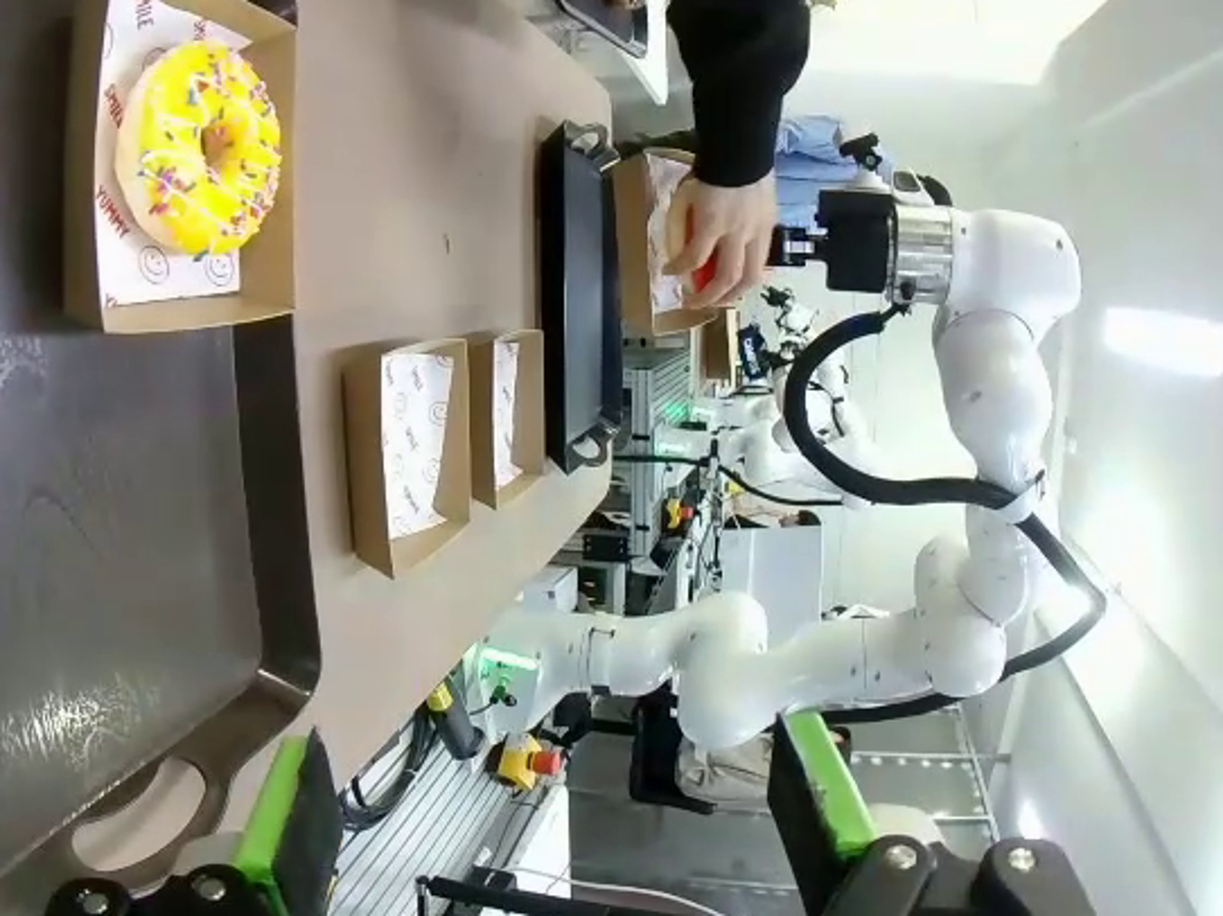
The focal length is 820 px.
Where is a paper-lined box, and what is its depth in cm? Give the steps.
Pixel: (407, 393)
Edges: (404, 346), (418, 563)
Size in the image = √((418 - 404)² + (563 - 346)²) = 217 px
Physical size ≈ 15.1 cm
Depth = focal length × physical size / size in the image = 820 × 15.1 / 217 = 57.1 cm
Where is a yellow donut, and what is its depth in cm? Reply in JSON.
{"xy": [177, 197], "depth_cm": 28.3}
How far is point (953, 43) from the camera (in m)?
3.925
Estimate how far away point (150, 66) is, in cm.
27.0
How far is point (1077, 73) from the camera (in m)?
3.363
